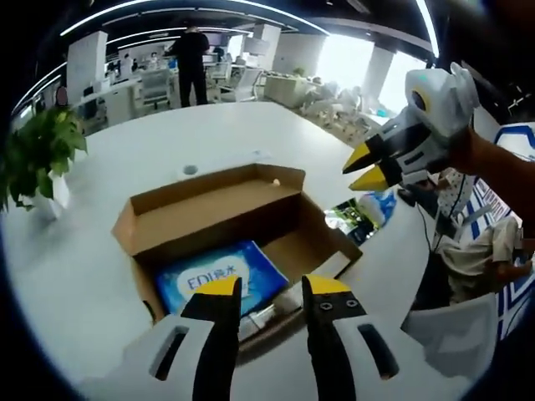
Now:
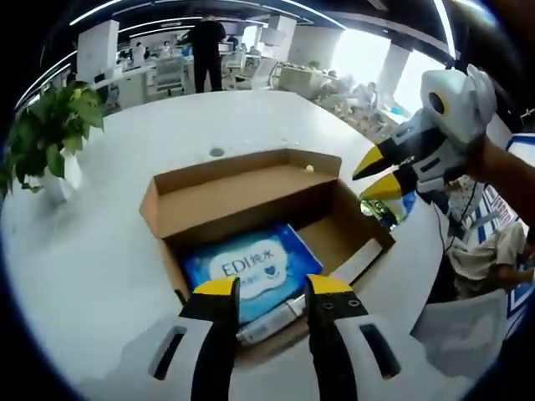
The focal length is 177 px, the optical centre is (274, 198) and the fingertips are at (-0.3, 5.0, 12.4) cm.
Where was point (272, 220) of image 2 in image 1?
[237, 235]
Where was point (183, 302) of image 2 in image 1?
[152, 314]
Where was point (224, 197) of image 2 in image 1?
[194, 214]
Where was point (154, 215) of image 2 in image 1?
[129, 234]
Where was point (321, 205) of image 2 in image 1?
[286, 220]
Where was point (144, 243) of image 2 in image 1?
[117, 261]
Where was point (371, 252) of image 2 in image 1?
[337, 266]
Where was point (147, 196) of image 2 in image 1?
[122, 217]
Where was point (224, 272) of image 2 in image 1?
[189, 286]
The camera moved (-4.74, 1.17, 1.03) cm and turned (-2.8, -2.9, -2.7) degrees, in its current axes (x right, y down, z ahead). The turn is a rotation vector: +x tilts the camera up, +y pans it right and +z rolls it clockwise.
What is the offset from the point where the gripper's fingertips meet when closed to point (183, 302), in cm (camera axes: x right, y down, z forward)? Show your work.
Same point in image 1: (152, 314)
Lens distortion: too large to triangulate
Depth by eye ≈ 13.6 cm
Right of the camera ≈ -9.0 cm
Down from the camera ≈ 10.4 cm
From the fingertips = (right, down, depth) − fingertips = (-9.0, 10.4, 13.6) − (-0.3, 5.0, 12.4) = (-8.7, 5.4, 1.2) cm
Is that point where the fingertips would close? no
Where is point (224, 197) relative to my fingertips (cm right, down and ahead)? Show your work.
Same point in image 1: (194, 214)
Lens distortion: too large to triangulate
Depth by eye ≈ 25.2 cm
Right of the camera ≈ -7.3 cm
Down from the camera ≈ -0.2 cm
From the fingertips = (right, down, depth) − fingertips = (-7.3, -0.2, 25.2) − (-0.3, 5.0, 12.4) = (-7.0, -5.2, 12.8) cm
Is that point where the fingertips would close? no
